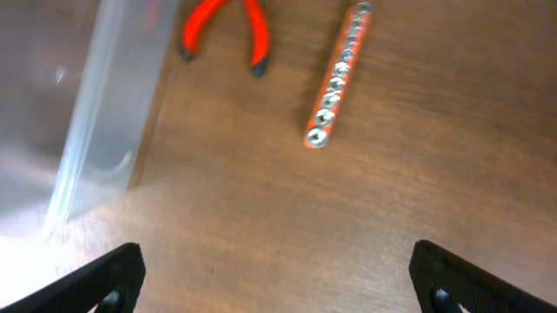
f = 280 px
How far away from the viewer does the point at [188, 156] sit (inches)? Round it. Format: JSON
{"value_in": 10}

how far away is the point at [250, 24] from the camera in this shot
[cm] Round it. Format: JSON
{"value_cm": 24}

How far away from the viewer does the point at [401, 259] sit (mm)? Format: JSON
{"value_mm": 252}

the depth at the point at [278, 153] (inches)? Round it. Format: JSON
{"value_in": 10}

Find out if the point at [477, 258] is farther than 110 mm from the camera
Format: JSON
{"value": true}

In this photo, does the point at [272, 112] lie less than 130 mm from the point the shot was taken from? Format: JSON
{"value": false}

